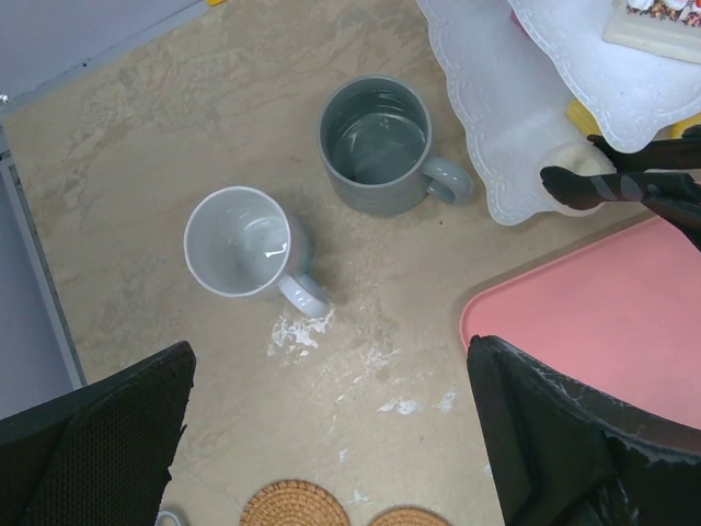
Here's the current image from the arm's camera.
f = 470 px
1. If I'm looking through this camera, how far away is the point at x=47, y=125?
0.506 m
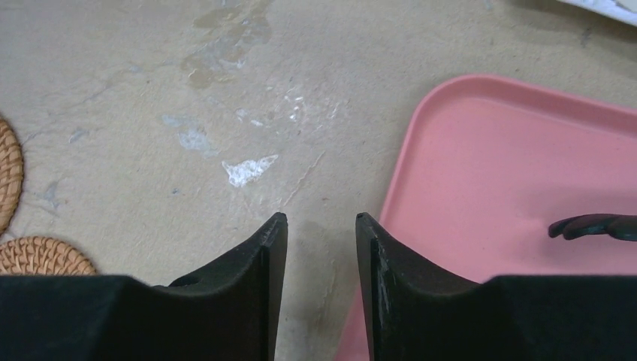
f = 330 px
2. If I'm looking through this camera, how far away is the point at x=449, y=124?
0.167 m
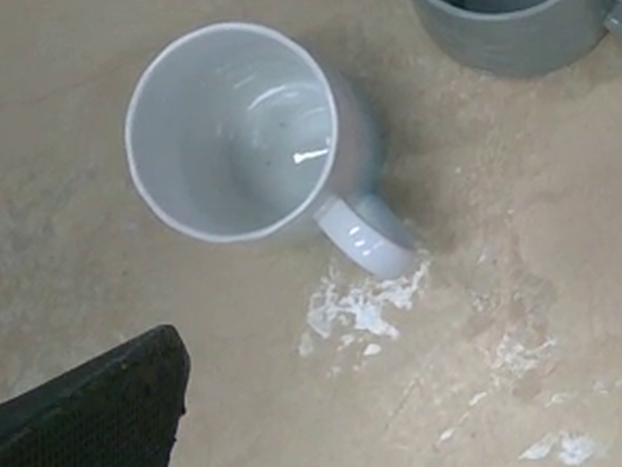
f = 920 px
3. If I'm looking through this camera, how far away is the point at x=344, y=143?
0.365 m
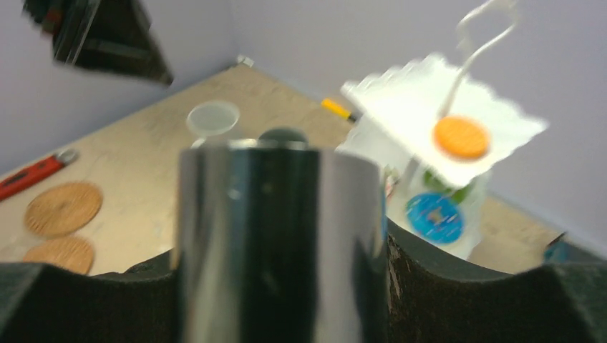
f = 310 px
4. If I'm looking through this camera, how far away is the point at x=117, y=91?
0.664 m
